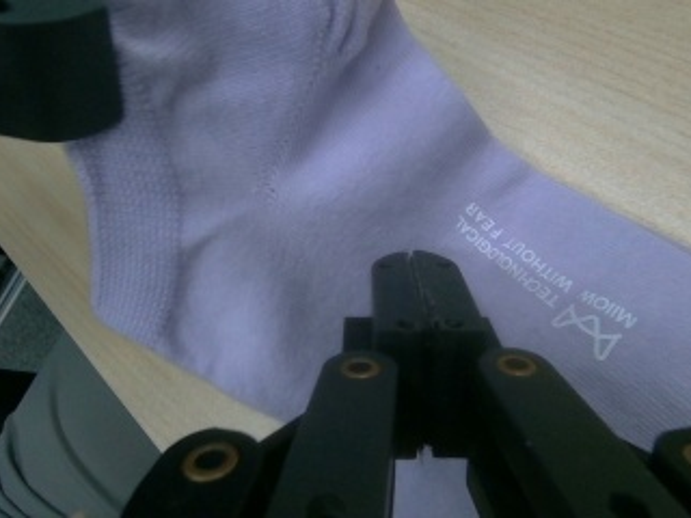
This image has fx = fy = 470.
Which is closer to the camera if you compare the spot at (72, 456) and the sock at (290, 184)? -> The sock at (290, 184)
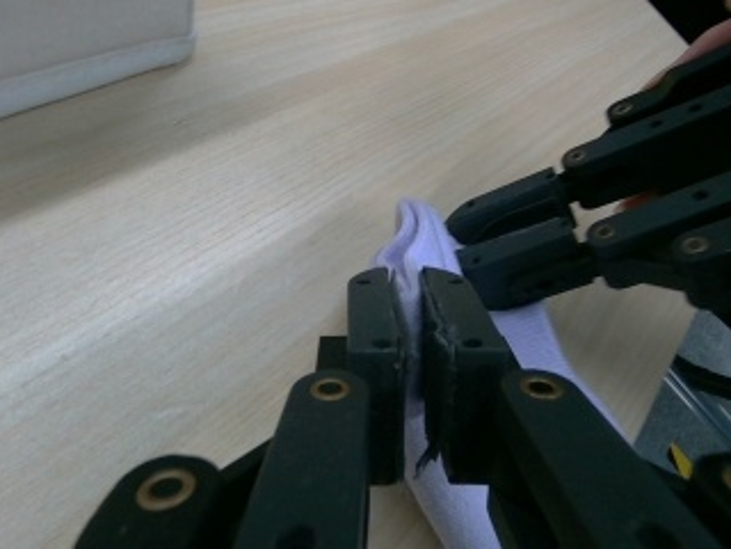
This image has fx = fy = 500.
Which is closer to the camera if you compare the spot at (286, 319) and the spot at (565, 72)? -> The spot at (286, 319)
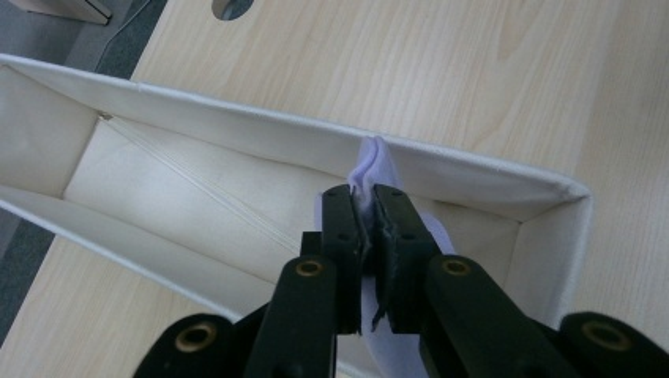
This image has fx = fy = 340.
Which is closer to the camera if you compare the cloth at (376, 163) and the spot at (27, 161)? -> The cloth at (376, 163)
